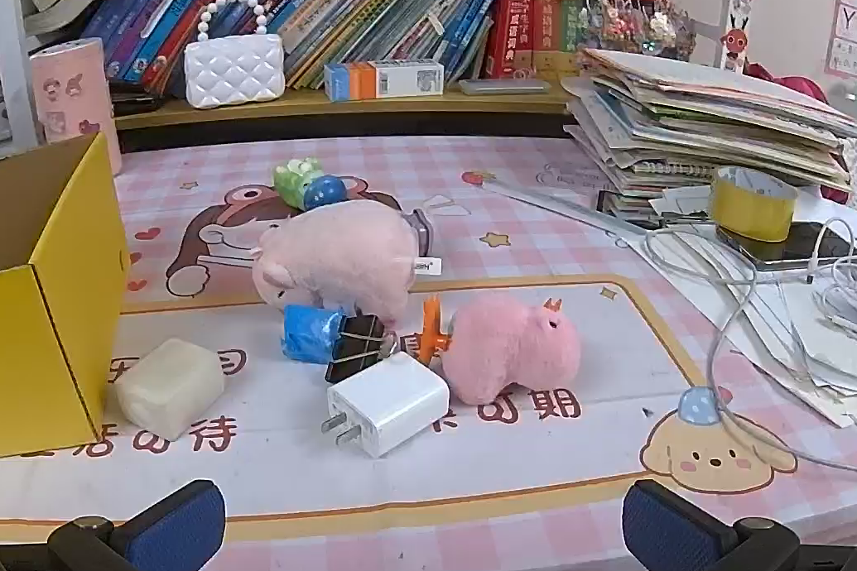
[request] If the image is turned a quarter turn clockwise, does the cream block at (170, 387) end up lower or higher than the yellow tape roll?
[reply] Higher.
[request] Suppose the yellow tape roll gets nudged to the left in the picture; would it end up more centred?
[reply] Yes.
[request] If you reflected this image in a mirror held along its bottom edge, would the reflection show the green-blue toy to the right or left of the cream block at (170, 387)?
[reply] Right.
[request] Suppose the image is mirrored top-to-bottom; is the green-blue toy then positioned lower in it than the white charger plug?
[reply] Yes.
[request] Suppose the lens is sharp at the distance of the green-blue toy. Is the black binder clip blurry from being in front of the focus or behind the focus?
[reply] In front of the focus.
